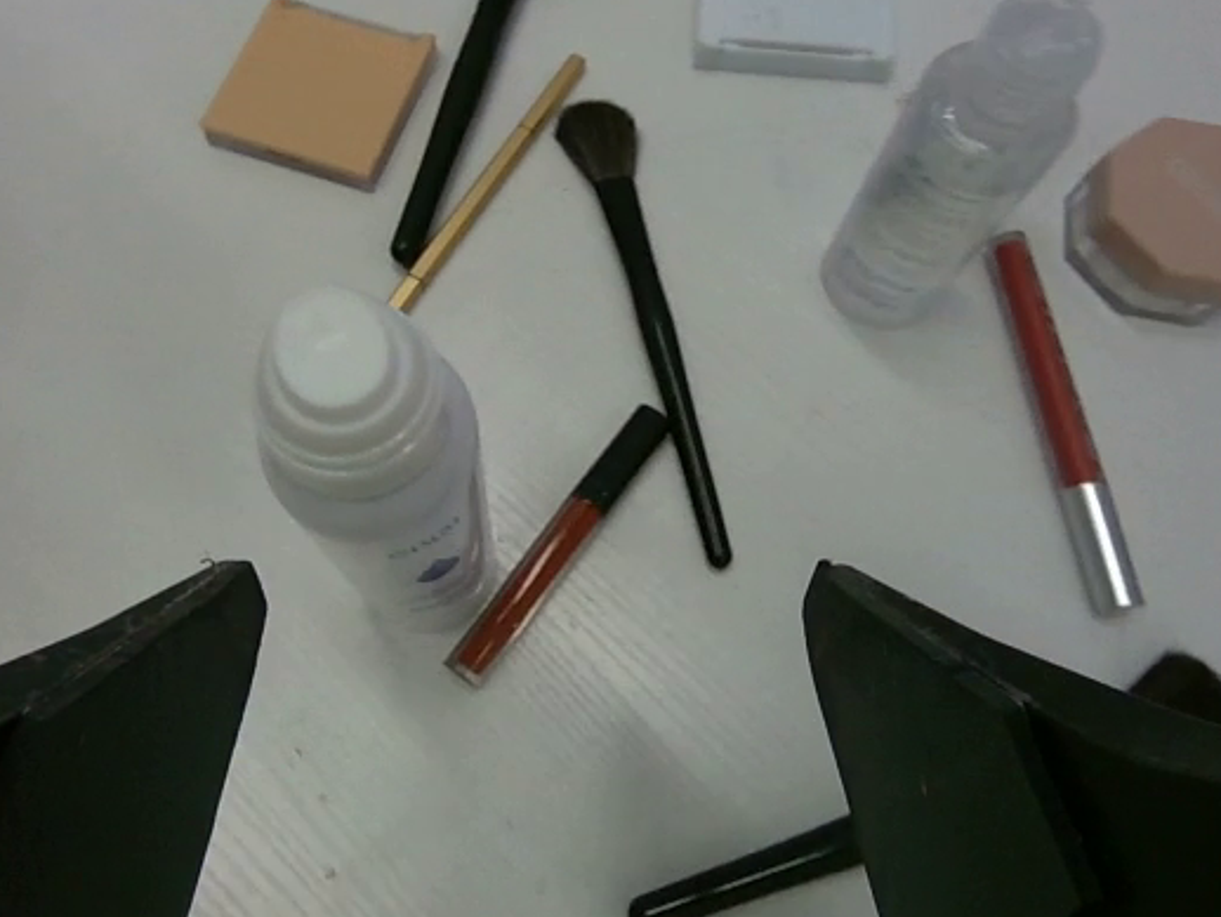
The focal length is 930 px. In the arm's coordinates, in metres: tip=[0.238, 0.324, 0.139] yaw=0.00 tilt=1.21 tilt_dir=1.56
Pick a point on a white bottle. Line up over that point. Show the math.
White bottle: at (988, 121)
Spot straight below the gripper: (529, 683)
Gap right in the image ≈ 0.114 m
Gap up in the image ≈ 0.125 m
Image right, in the arm's axes = (cos(yaw), sin(yaw)) = (cos(0.00), sin(0.00)) = (1.000, 0.000)
Image up, in the arm's axes = (-sin(yaw), cos(yaw)) = (0.000, 1.000)
Move = gap right × image right + gap up × image up = 0.114 × (1.000, 0.000) + 0.125 × (0.000, 1.000) = (0.114, 0.125) m
Target = tip + move = (0.238, 0.324) + (0.114, 0.125) = (0.352, 0.449) m
Distance to move = √(0.114² + 0.125²) = 0.169 m
Lined up already (within 0.02 m)? 0.169 ≥ 0.02, so no
